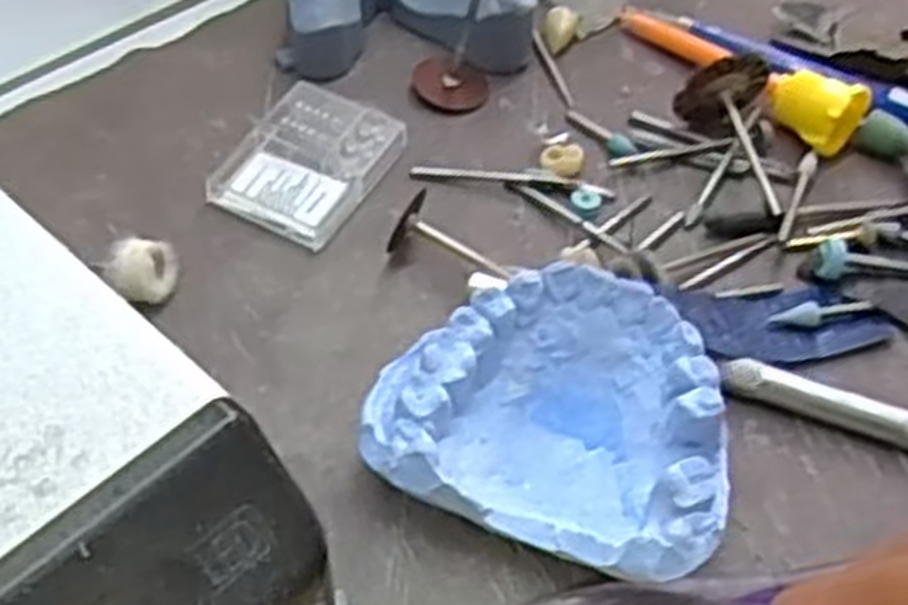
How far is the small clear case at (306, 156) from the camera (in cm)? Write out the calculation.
Endpoints: (359, 102), (256, 225)
True span ≈ 4.1 cm
Span in pixels = √((359 - 256)² + (225 - 102)²) = 160 px
Focal length ≈ 1160 px
Depth = focal length × true span / span in pixels = 1160 × 4.1 / 160 = 29.7 cm
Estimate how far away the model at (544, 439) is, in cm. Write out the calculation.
Endpoints: (358, 421), (726, 421)
True span ≈ 7.4 cm
Span in pixels = 726 - 358 = 368 px
Depth = focal length × true span / span in pixels = 1160 × 7.4 / 368 = 23.3 cm
